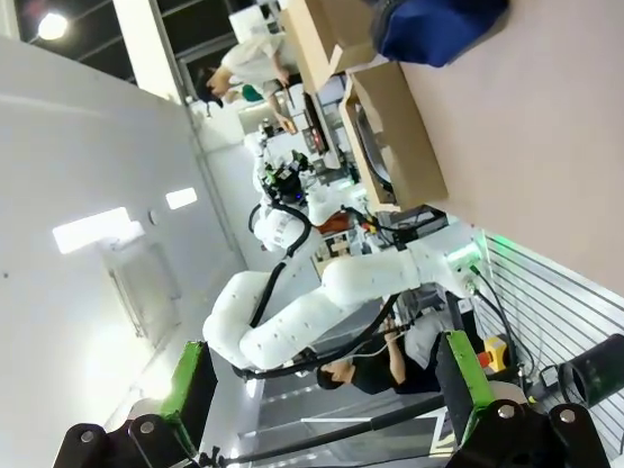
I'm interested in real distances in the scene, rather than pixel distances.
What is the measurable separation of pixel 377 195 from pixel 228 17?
225.11 inches

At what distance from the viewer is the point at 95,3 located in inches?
179.47

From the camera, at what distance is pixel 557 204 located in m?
0.332

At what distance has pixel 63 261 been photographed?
2.160 metres

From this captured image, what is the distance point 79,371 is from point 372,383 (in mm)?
2042

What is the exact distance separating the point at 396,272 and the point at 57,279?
2.006m

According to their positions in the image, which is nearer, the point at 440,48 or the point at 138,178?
the point at 440,48

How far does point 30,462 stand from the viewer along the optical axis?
1.333 m

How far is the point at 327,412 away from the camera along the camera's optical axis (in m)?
4.091

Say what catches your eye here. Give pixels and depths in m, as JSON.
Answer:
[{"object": "navy pouch", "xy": [435, 15], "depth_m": 0.297}]

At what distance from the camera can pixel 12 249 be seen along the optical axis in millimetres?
1744

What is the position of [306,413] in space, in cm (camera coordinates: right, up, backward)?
(-5.3, -194.3, -417.1)

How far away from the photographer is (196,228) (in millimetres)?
4812

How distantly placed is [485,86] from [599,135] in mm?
173

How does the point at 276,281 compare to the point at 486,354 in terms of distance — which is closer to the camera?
the point at 486,354

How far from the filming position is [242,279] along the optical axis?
114.4cm

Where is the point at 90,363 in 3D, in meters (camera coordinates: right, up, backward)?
(-1.293, -0.757, -2.078)

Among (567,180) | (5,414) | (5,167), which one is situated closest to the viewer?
(567,180)
